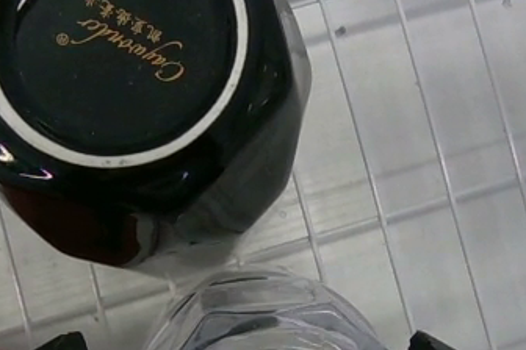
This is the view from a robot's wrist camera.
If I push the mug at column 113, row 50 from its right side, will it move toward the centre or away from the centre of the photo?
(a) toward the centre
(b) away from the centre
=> (b) away from the centre
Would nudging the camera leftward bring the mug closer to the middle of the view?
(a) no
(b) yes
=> (b) yes
